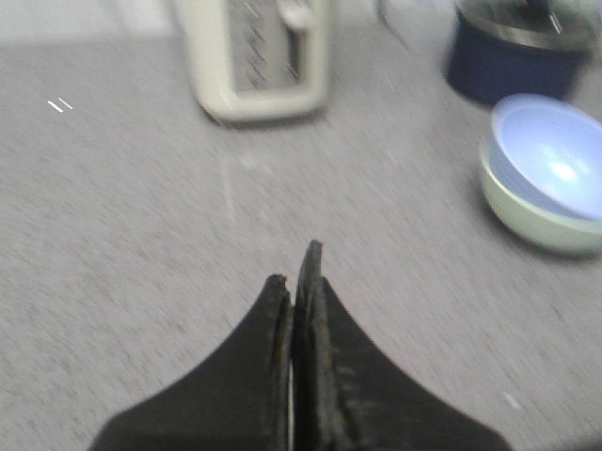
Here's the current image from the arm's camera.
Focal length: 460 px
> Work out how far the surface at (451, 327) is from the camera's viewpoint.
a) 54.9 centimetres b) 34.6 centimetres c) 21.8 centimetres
b
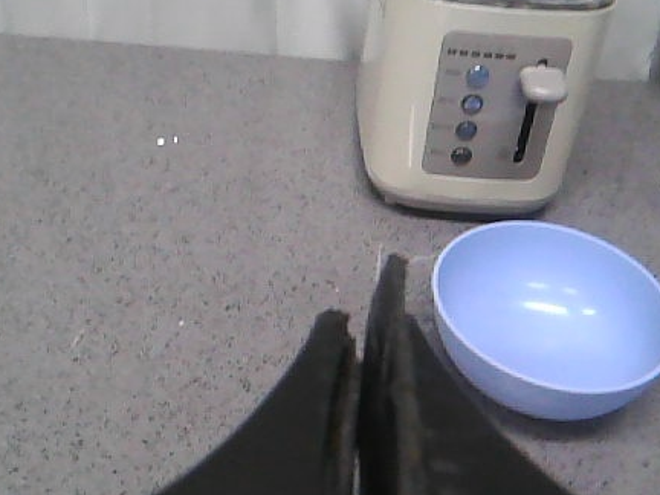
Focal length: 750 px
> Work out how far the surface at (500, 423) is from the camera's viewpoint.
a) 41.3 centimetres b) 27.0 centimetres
a
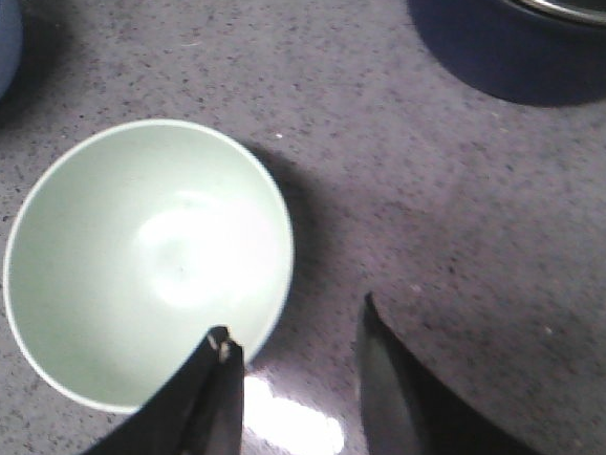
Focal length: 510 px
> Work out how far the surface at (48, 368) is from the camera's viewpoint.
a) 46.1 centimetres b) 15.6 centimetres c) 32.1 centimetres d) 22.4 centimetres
d
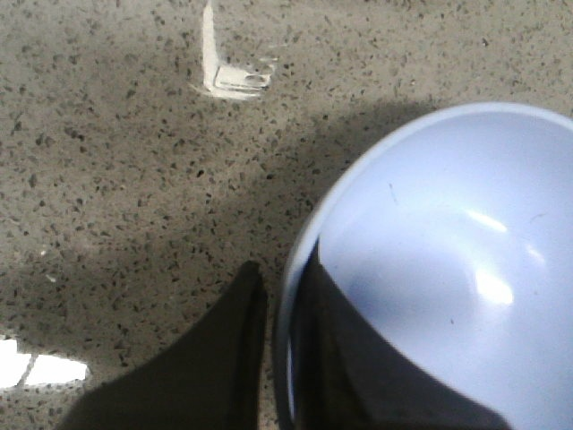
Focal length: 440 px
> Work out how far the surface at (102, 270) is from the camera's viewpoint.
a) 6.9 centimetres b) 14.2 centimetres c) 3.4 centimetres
b
